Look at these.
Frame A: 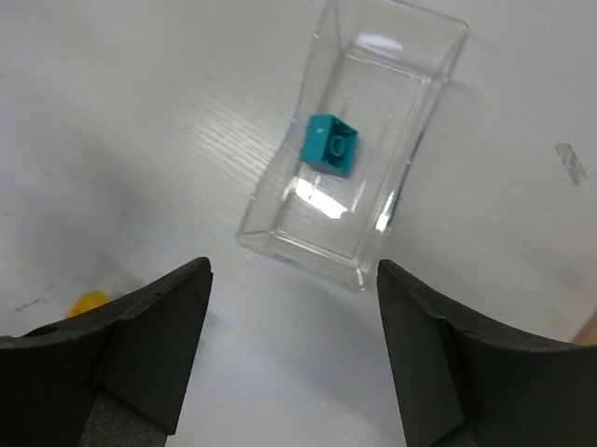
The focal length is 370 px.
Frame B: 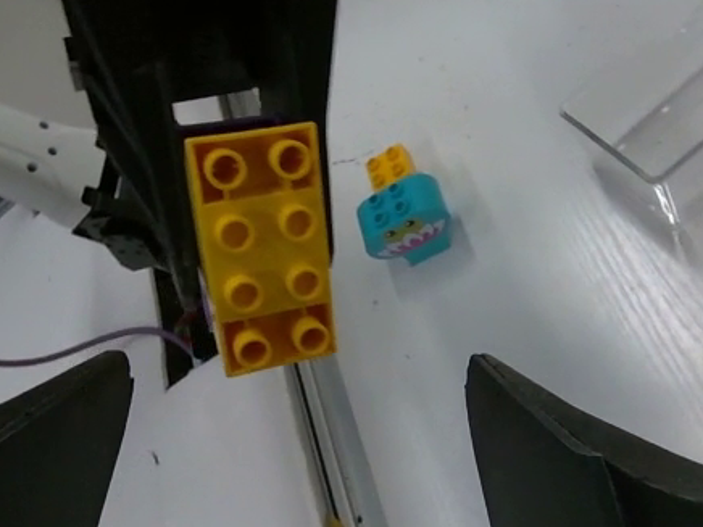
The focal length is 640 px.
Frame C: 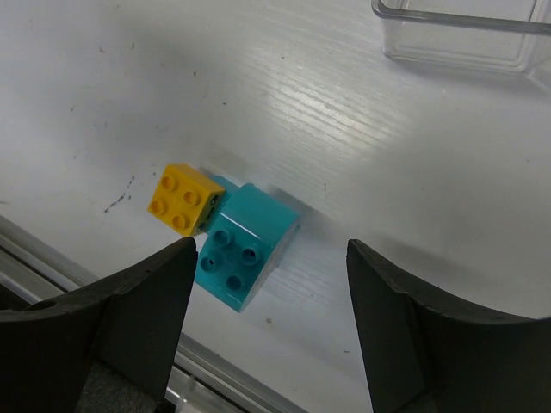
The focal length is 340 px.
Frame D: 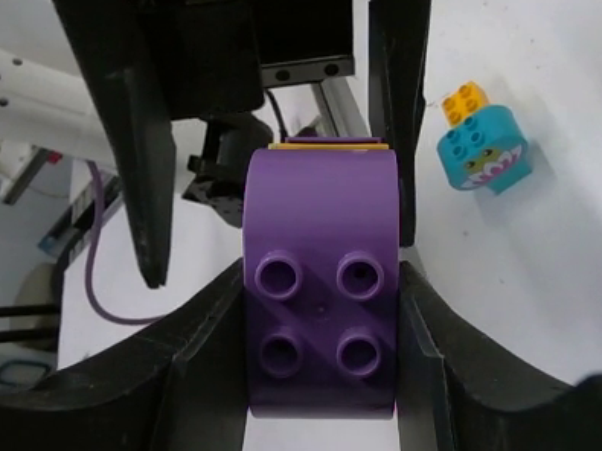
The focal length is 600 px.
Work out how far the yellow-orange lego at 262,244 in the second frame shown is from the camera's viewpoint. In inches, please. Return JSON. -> {"value_in": 6.2}
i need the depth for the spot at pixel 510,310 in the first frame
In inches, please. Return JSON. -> {"value_in": 10.0}
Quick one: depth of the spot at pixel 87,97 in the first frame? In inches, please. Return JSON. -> {"value_in": 11.4}
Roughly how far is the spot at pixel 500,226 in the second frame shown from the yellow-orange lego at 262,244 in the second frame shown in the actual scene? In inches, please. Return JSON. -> {"value_in": 12.5}
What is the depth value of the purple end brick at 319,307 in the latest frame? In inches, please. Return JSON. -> {"value_in": 4.8}
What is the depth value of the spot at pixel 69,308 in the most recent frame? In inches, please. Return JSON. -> {"value_in": 39.6}
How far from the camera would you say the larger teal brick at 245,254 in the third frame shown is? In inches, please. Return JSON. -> {"value_in": 6.3}
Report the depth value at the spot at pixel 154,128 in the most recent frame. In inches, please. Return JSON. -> {"value_in": 7.8}
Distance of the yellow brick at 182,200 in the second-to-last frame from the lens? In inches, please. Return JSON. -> {"value_in": 7.2}
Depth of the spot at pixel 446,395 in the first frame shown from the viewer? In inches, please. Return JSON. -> {"value_in": 3.0}
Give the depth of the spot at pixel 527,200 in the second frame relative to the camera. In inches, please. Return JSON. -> {"value_in": 17.4}
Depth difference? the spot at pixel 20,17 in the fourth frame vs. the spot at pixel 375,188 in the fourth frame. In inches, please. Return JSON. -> {"value_in": 8.6}
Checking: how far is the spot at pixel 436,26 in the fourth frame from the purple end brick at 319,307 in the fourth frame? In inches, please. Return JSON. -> {"value_in": 19.8}
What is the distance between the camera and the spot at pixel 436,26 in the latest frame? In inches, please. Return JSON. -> {"value_in": 22.1}
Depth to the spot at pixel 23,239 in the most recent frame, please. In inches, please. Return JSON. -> {"value_in": 112.2}
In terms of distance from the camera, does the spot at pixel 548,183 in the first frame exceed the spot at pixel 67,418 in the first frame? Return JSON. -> {"value": true}
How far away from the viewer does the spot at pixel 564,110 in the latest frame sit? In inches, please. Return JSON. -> {"value_in": 16.8}
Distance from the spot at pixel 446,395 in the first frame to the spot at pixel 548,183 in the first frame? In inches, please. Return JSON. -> {"value_in": 9.1}
